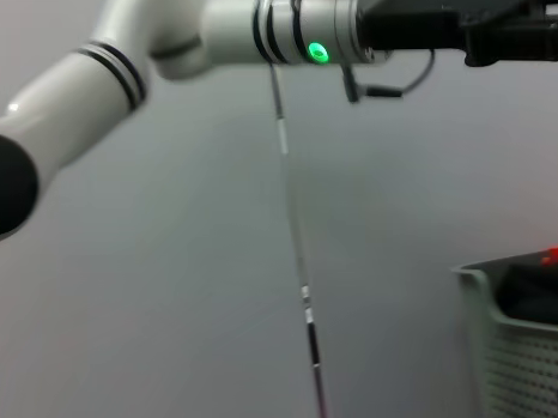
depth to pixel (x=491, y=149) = 741 mm
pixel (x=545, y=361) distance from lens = 540 mm
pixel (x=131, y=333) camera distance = 701 mm
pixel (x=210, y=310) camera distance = 709 mm
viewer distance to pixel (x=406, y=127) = 730 mm
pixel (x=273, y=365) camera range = 717 mm
